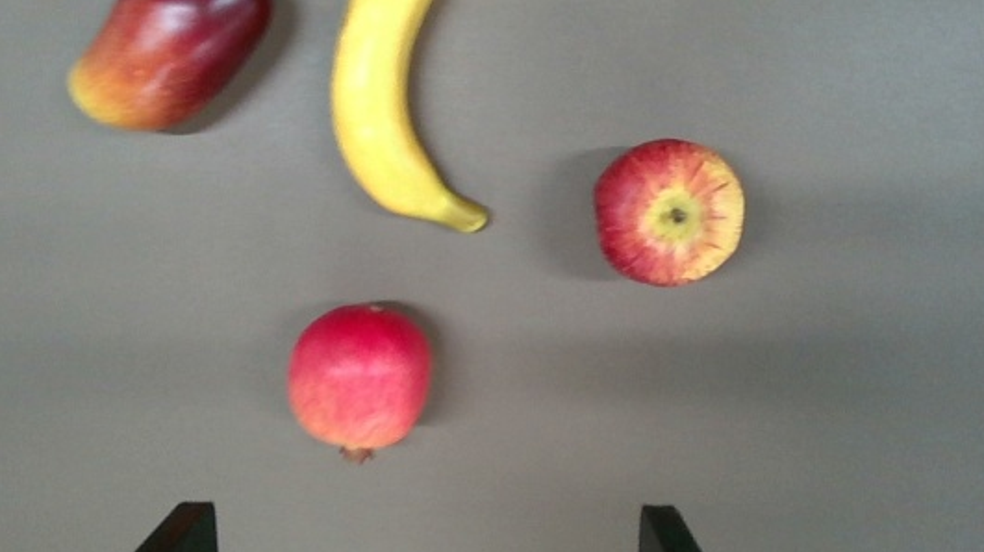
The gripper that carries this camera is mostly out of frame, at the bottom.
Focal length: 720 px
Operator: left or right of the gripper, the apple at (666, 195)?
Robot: right
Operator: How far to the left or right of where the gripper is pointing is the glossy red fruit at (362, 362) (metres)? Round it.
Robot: 0.05 to the left
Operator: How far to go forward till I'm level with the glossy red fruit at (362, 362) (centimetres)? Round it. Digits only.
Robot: 20
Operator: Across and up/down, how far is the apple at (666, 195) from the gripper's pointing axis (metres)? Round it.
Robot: 0.10 to the right / 0.08 up
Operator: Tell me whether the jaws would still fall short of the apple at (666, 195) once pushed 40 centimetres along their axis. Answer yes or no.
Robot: No.
